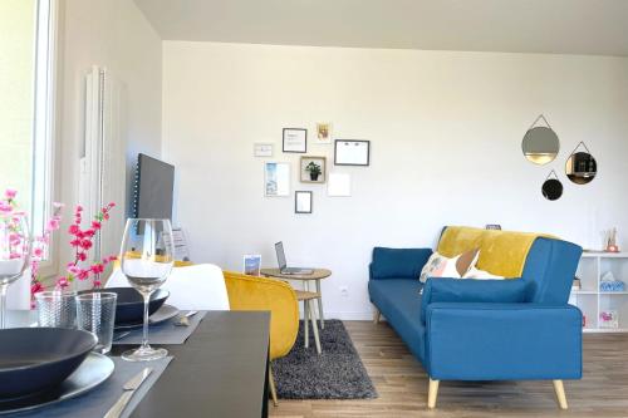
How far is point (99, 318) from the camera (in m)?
0.816
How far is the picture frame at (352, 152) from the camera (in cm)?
457.8
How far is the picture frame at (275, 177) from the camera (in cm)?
454.3
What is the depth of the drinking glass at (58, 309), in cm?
82.8
